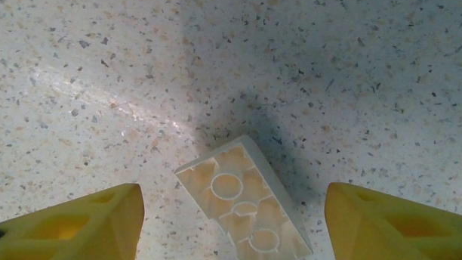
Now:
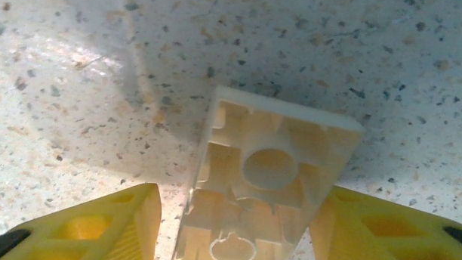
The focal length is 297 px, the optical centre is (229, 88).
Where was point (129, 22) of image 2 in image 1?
[146, 84]
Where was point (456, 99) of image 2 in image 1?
[337, 150]
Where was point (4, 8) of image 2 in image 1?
[78, 69]
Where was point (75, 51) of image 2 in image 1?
[113, 97]
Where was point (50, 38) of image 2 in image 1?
[99, 88]
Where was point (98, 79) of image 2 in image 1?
[122, 115]
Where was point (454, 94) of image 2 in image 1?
[336, 147]
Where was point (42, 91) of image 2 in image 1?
[86, 118]
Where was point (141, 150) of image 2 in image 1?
[140, 164]
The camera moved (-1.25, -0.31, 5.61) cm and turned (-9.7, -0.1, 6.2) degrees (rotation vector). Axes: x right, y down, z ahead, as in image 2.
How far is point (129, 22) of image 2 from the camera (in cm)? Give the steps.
Match in image 1: (146, 84)
Lens distortion: small
Without the rotation = (146, 84) rotated by (9.7, 0.1, -6.2) degrees = (143, 42)
Shift in y = 42 - 22 = 20 px
Pixels from centre = 42 - 88 = -46 px
Depth = (focal length * move down - pixels from centre * move ahead) / shift = (297 * (-0.31) - (-46) * 5.61) / 20 = (-92.07 - (-258.06)) / 20 = 165.99 / 20 = 8.3 cm
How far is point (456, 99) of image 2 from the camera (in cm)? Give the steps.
Match in image 1: (337, 150)
Lens distortion: small
Without the rotation = (337, 150) rotated by (9.7, 0.1, -6.2) degrees = (339, 87)
Shift in x = 339 - 456 = -117 px
Pixels from centre = 339 - 229 = 110 px
Depth = (focal length * move right - pixels from centre * move ahead) / shift = (297 * (-1.25) - 110 * 5.61) / (-117) = (-371.25 - 617.1) / (-117) = -988.35 / (-117) = 8.4 cm
